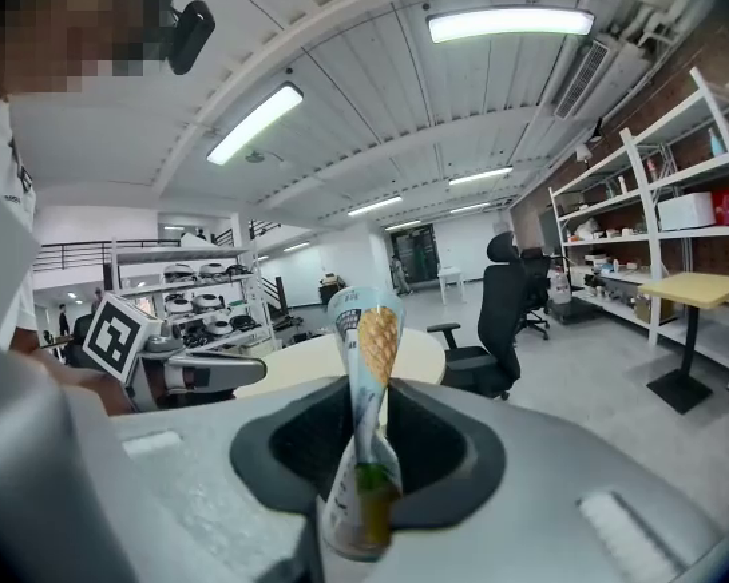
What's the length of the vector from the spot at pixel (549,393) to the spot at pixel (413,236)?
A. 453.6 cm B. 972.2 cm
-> A.
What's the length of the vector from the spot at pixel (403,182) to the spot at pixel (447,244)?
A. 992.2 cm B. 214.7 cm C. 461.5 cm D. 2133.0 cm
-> B.
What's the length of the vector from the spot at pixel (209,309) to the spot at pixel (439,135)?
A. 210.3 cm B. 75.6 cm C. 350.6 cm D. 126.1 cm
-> C.
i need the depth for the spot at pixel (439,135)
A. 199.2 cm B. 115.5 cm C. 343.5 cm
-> A.
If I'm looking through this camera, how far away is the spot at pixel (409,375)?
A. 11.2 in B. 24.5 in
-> B.
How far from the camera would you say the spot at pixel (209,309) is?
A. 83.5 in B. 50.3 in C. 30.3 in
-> A.
